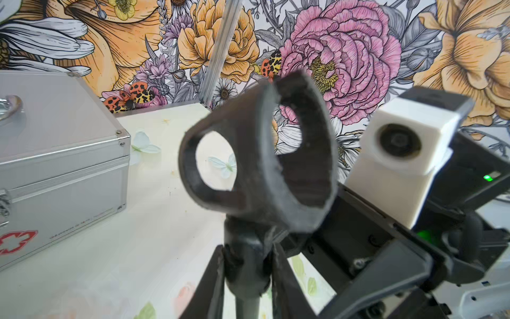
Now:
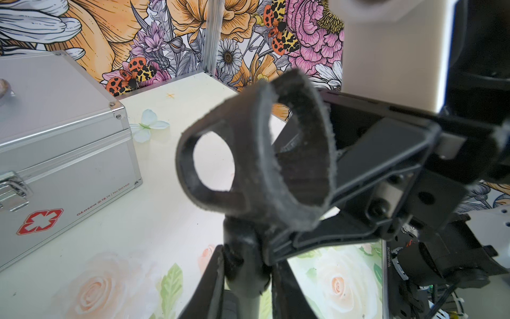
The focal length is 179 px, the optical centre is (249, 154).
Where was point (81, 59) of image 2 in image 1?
[85, 77]
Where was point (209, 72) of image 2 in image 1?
[204, 103]
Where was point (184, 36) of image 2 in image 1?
[187, 69]
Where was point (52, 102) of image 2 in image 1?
[60, 123]
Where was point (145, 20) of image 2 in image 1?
[155, 52]
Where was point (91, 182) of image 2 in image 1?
[77, 204]
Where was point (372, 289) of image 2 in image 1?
out of view
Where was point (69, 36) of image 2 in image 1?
[80, 55]
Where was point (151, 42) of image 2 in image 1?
[156, 71]
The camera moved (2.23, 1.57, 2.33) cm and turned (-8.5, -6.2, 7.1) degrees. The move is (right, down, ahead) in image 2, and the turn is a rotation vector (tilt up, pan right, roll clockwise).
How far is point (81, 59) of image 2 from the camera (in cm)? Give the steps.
Same point in image 1: (85, 77)
Lens distortion: small, but non-square pixels can throw off triangulation
Depth: about 39.0 cm
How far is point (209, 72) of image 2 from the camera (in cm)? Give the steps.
Same point in image 1: (204, 103)
Lens distortion: small, but non-square pixels can throw off triangulation
Depth: about 75.5 cm
